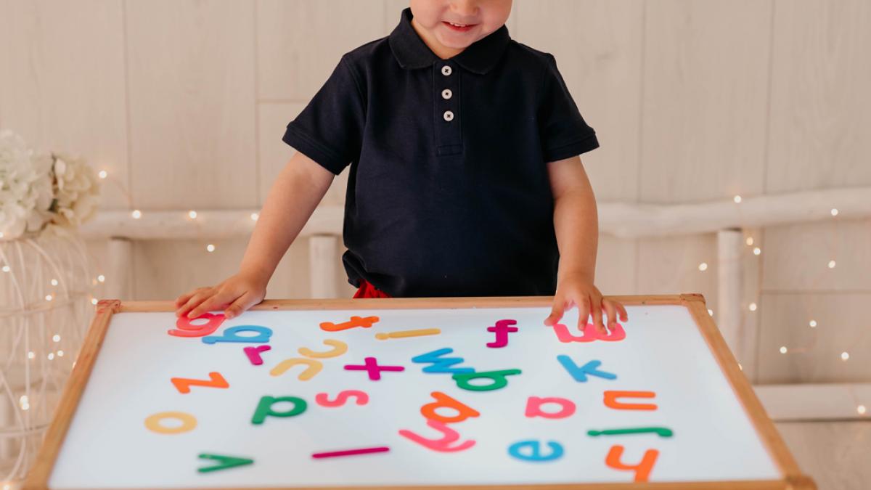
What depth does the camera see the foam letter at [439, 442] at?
1251mm

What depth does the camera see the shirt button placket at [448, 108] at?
1563mm

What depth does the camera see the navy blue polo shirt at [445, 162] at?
1568mm

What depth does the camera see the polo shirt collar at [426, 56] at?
1576mm

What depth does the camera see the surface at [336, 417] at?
1288mm

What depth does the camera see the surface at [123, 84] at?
2077mm

